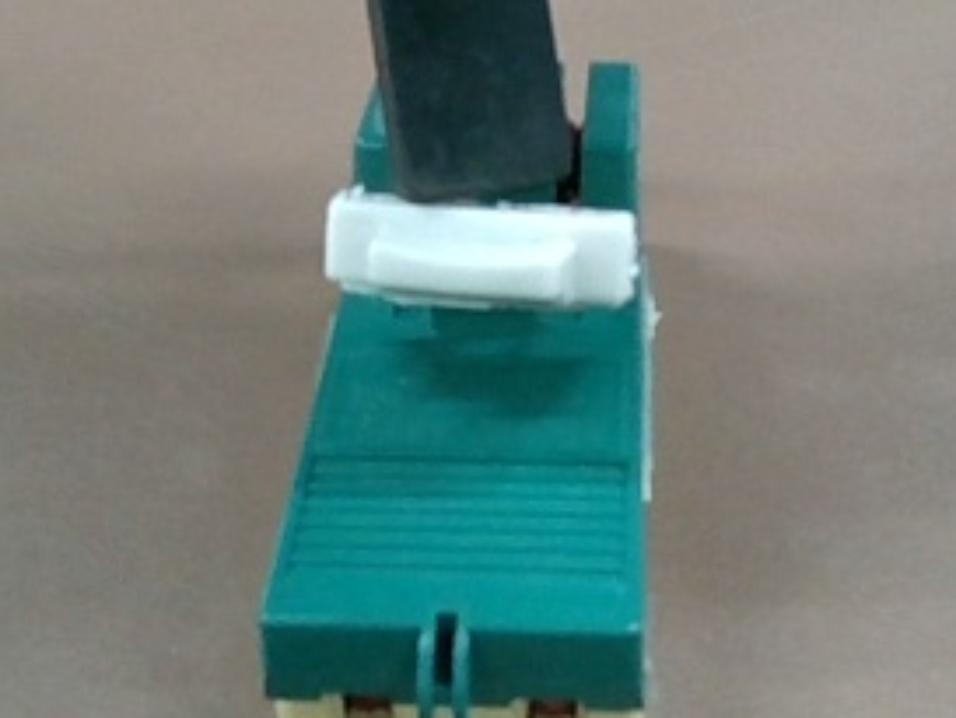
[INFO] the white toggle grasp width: 1.3 cm
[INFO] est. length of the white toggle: 3.9 cm
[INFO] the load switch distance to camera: 15.7 cm
